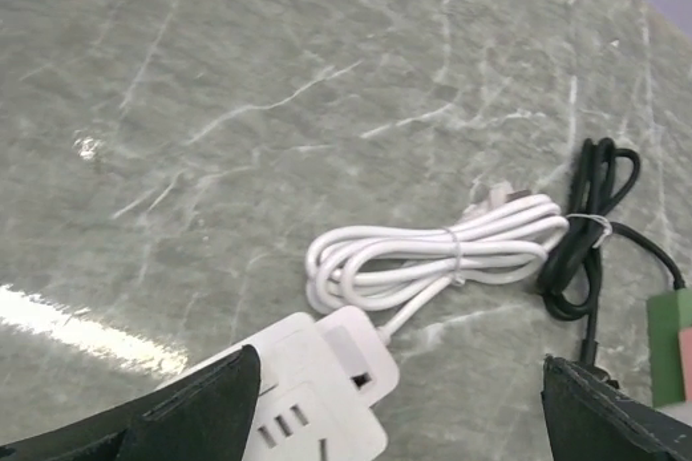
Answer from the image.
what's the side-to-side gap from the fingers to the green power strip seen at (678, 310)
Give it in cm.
Right by 20 centimetres
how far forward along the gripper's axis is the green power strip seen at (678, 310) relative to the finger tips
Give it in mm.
166 millimetres
